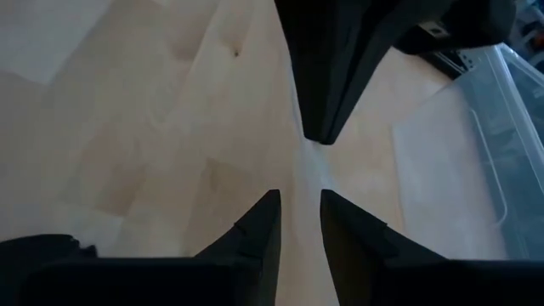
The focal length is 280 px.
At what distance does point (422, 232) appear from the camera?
0.316 meters

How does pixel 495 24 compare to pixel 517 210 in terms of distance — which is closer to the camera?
pixel 495 24

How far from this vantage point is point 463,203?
0.277 metres

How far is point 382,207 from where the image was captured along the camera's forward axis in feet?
1.054

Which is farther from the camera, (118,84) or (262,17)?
(262,17)

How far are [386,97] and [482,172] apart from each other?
191mm

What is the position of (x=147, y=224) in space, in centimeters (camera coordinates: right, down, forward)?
(-9.0, 5.0, 19.6)

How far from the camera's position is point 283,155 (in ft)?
0.919

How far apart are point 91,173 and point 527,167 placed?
33.4 centimetres

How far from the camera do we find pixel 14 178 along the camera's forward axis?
0.559 feet

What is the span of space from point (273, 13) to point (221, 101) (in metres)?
0.174

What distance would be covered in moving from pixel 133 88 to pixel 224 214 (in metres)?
0.131

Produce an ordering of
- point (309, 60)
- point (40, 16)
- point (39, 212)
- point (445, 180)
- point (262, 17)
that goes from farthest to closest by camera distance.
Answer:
point (262, 17) > point (445, 180) > point (40, 16) > point (39, 212) > point (309, 60)

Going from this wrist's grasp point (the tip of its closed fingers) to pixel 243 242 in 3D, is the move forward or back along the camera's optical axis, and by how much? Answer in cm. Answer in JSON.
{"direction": "back", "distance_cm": 4.5}

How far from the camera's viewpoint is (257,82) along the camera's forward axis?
0.303 m

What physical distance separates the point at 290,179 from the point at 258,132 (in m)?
0.057

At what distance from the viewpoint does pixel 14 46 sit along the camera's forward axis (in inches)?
7.88

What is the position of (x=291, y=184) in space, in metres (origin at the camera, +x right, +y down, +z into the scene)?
(0.018, 0.029, 0.272)

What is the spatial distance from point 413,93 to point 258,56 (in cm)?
29.5

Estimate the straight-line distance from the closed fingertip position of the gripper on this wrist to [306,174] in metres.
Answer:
0.178

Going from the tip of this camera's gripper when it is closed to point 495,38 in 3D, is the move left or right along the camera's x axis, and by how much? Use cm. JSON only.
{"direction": "right", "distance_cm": 10.8}

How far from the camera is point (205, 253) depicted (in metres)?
0.061

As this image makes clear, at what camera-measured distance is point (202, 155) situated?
0.780 ft

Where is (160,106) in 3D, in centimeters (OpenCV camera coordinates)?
(-9.8, -4.1, 23.7)

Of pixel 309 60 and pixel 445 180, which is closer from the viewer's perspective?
pixel 309 60

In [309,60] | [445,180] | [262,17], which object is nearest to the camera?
[309,60]

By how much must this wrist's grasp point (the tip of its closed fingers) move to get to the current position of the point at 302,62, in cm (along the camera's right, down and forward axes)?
(0.2, -6.0, 1.5)
